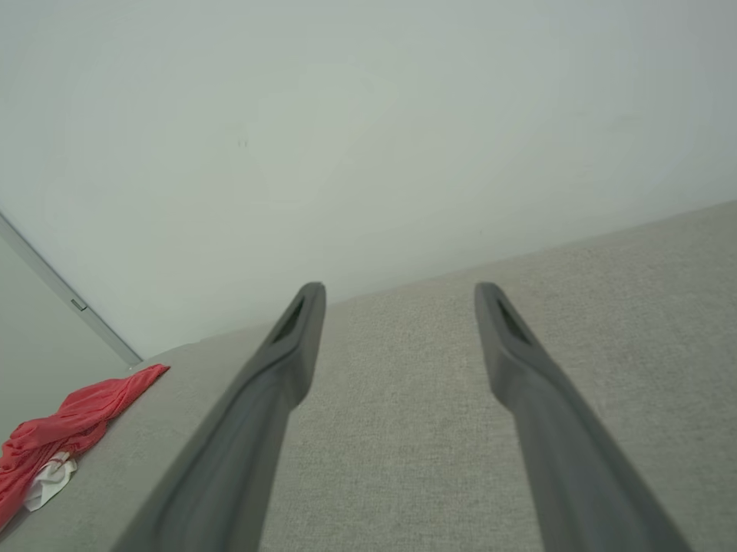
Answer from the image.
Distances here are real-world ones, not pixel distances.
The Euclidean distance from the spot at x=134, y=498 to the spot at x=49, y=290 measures 79.2 cm.
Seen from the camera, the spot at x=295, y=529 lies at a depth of 26.0 cm.
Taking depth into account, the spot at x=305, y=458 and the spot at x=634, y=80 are 57.6 cm apart.
